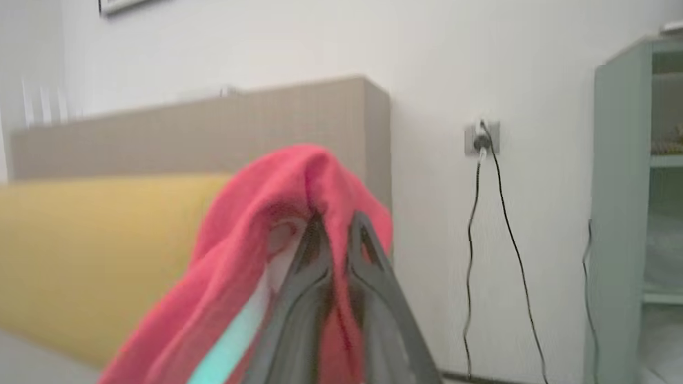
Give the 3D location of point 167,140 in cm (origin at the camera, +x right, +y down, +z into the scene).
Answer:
(-50.2, -14.7, 96.4)

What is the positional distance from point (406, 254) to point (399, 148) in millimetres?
351

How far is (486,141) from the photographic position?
0.990 meters

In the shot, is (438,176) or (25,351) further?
(438,176)

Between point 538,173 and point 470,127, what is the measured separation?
0.763 feet

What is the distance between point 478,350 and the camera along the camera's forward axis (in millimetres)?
1080

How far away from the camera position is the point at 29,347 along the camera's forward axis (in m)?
0.534

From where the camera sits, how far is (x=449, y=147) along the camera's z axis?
1040mm

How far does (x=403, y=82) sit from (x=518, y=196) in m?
0.490

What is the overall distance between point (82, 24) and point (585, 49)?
2.025 meters

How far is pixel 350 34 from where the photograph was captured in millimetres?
1105

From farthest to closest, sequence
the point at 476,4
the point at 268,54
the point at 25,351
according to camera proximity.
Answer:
the point at 268,54, the point at 476,4, the point at 25,351

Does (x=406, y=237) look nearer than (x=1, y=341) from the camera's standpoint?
No

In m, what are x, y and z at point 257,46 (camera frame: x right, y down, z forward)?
(-0.306, -0.532, 1.229)

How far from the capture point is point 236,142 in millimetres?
876

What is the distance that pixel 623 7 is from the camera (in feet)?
2.814

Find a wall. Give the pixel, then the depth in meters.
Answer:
[448, 36], 1.011 meters

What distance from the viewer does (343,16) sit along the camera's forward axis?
1.103 m
